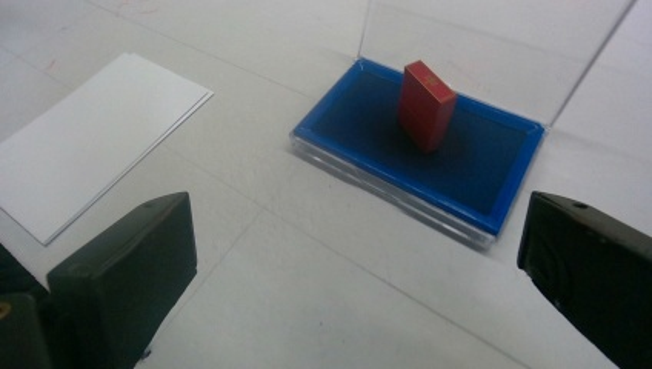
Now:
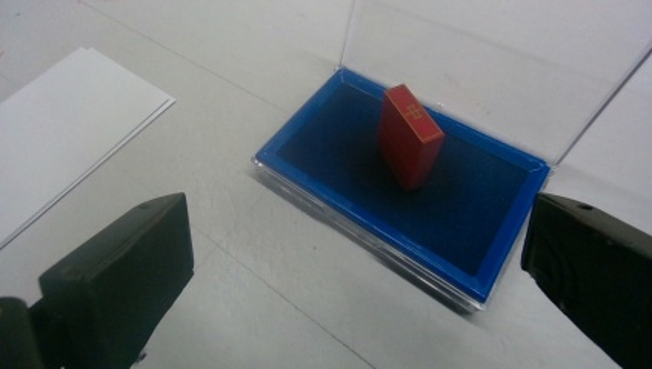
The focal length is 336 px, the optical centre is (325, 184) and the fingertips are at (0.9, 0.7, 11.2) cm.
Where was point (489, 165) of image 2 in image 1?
[493, 129]
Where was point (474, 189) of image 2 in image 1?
[482, 149]
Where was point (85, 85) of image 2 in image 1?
[131, 84]
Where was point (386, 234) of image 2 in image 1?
[411, 186]
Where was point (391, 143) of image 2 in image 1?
[410, 112]
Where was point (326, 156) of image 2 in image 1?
[354, 128]
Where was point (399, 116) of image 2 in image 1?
[418, 84]
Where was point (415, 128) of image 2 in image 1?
[433, 92]
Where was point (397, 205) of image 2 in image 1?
[418, 164]
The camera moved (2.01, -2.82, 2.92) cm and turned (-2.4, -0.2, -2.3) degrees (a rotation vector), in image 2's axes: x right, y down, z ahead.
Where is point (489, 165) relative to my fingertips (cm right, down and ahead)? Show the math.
Match in image 1: (493, 129)
Lens distortion: small
With the camera's turn undone = (493, 129) rotated by (2.4, 0.2, 2.3) degrees = (498, 121)
Shift in y = 121 - 165 = -44 px
Pixels from centre = 121 - 184 = -63 px
Depth = (focal length × move down - pixels from centre × move ahead) / shift = (336 × (-2.82) - (-63) × 2.92) / (-44) = (-947.52 - (-183.96)) / (-44) = -763.56 / (-44) = 17.4 cm
Right of the camera = (x - centre x) × depth / focal length = (489 - 325) × 17.4 / 336 = 8.5 cm
Down from the camera = (y - centre y) × depth / focal length = (165 - 184) × 17.4 / 336 = -1.0 cm
From the fingertips = (right, down, depth) - fingertips = (8.5, -1.0, 17.4) - (0.9, 0.7, 11.2) = (7.6, -1.7, 6.2) cm
Is that point where the fingertips would close? no
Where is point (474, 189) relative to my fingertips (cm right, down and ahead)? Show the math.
Match in image 1: (482, 149)
Lens distortion: small
With the camera's turn undone = (482, 149) rotated by (2.4, 0.2, 2.3) degrees = (486, 141)
Shift in y = 141 - 189 = -48 px
Pixels from centre = 141 - 184 = -43 px
Depth = (focal length × move down - pixels from centre × move ahead) / shift = (336 × (-2.82) - (-43) × 2.92) / (-48) = (-947.52 - (-125.56)) / (-48) = -821.96 / (-48) = 17.1 cm
Right of the camera = (x - centre x) × depth / focal length = (474 - 325) × 17.1 / 336 = 7.6 cm
Down from the camera = (y - centre y) × depth / focal length = (189 - 184) × 17.1 / 336 = 0.3 cm
From the fingertips = (right, down, depth) - fingertips = (7.6, 0.3, 17.1) - (0.9, 0.7, 11.2) = (6.7, -0.4, 5.9) cm
Is that point where the fingertips would close? no
